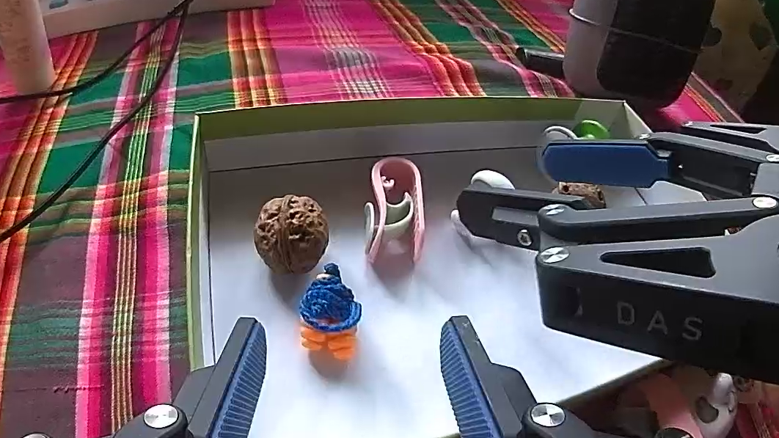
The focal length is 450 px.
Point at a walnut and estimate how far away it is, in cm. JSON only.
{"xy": [293, 223], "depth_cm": 16.2}
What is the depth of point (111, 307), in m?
0.158
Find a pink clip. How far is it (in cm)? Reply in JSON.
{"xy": [398, 210], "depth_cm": 18.4}
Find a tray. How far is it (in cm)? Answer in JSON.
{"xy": [325, 412], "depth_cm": 14.0}
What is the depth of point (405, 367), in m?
0.154
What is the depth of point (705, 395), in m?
0.129
